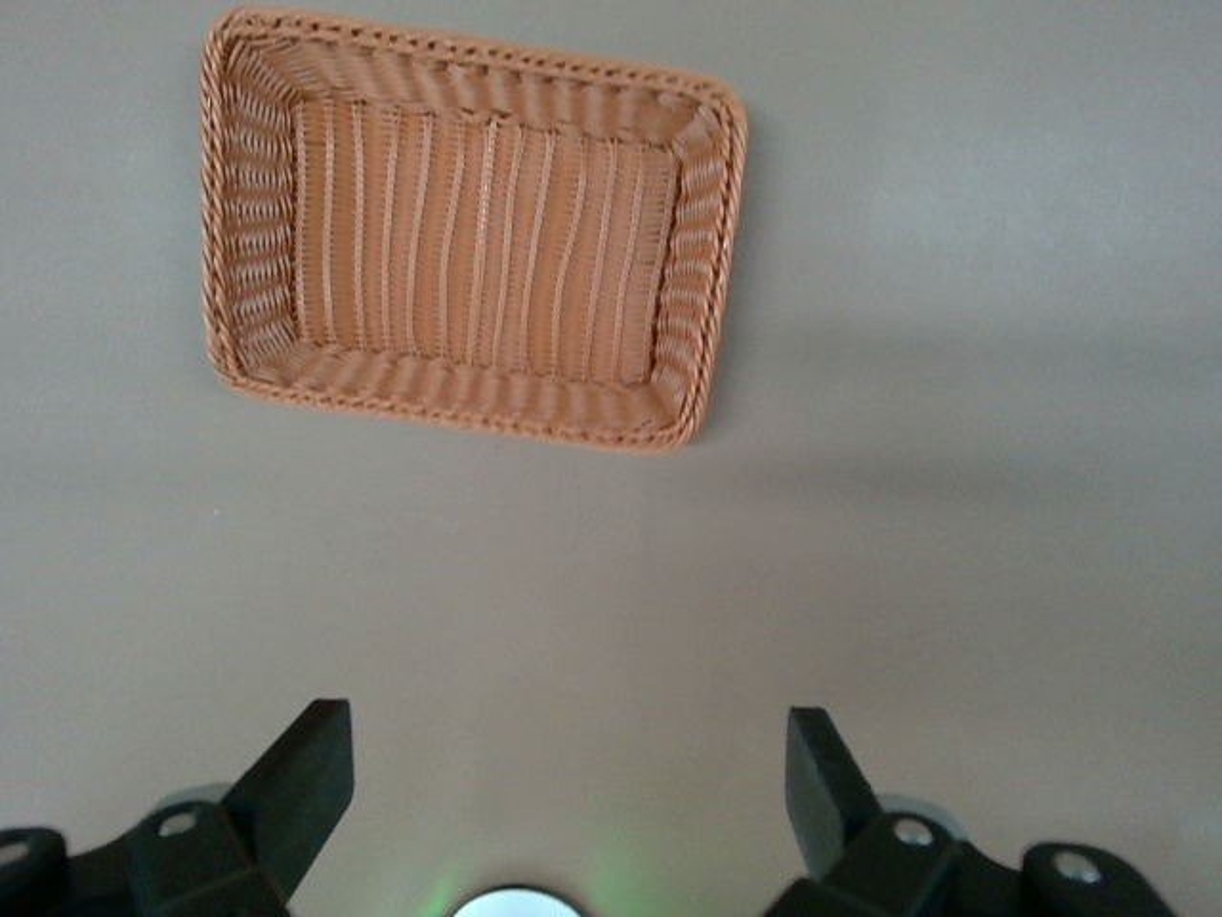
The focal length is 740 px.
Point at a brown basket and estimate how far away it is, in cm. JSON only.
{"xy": [464, 230], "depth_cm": 53.6}
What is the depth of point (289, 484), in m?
0.585
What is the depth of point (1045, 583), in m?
0.609
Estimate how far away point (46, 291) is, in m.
0.546
